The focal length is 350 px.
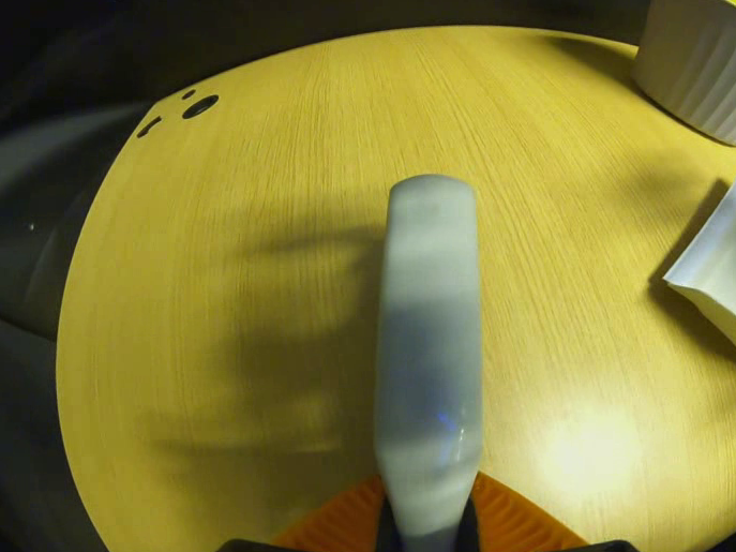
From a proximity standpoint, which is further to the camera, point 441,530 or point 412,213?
point 412,213

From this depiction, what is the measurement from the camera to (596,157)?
20.9cm

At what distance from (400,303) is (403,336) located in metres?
0.01

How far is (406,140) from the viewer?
23.8cm

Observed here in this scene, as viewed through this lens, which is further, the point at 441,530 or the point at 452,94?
the point at 452,94

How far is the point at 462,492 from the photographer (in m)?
0.08

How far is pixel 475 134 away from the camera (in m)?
0.23

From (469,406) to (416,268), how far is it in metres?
0.05

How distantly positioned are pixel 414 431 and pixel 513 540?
4.9 cm

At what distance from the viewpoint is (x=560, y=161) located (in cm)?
21.1

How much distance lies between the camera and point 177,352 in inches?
8.09

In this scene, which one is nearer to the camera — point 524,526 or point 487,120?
point 524,526

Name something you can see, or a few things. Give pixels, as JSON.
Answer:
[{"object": "bin", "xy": [718, 64]}, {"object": "yellow desktop", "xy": [253, 279]}]

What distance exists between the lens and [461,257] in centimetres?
10.6

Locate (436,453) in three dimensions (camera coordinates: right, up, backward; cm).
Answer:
(1.7, -5.4, -8.0)

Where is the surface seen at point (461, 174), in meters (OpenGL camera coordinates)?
(0.060, 0.080, -0.218)

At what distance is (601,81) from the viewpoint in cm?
24.8

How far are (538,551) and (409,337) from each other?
8.2 cm
